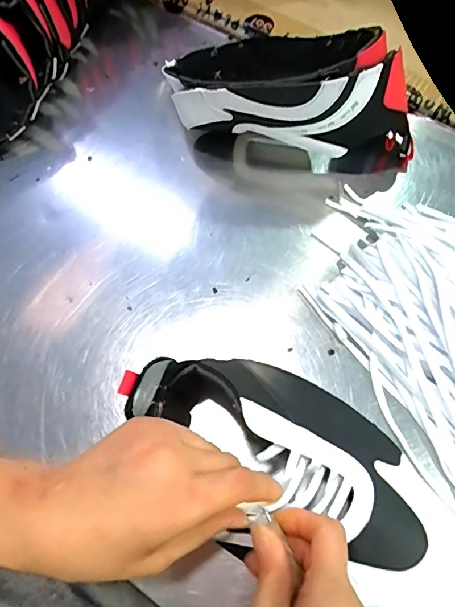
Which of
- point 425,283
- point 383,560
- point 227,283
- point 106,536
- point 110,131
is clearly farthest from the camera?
point 110,131

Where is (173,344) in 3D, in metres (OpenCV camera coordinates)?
(-0.045, 0.034, 0.380)

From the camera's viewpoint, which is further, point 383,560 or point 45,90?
point 45,90

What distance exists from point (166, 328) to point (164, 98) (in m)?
0.253

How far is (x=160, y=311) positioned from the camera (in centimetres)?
39.2

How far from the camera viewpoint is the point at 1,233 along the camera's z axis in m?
0.426

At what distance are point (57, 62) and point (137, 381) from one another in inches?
14.24

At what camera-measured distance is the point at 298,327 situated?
1.237 ft

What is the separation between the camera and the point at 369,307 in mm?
369

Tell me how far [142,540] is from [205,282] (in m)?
0.223

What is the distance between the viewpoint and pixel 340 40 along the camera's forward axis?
434 mm

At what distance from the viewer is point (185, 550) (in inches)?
9.89

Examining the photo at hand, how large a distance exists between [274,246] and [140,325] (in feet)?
0.459

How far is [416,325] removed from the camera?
1.159ft

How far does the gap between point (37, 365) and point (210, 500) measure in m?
0.215

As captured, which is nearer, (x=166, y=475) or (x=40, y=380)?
(x=166, y=475)

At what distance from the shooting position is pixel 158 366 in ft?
0.969

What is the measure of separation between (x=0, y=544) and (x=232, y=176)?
359 millimetres

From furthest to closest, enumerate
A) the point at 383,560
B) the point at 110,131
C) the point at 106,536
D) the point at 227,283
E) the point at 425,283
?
the point at 110,131 > the point at 227,283 > the point at 425,283 > the point at 383,560 > the point at 106,536

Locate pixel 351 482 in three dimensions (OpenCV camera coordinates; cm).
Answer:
(8.1, 11.7, 29.5)

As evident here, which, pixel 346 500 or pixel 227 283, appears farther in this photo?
pixel 227 283

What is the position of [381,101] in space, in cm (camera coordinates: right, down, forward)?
(12.8, -16.8, 37.4)

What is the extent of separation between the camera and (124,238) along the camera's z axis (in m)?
0.415
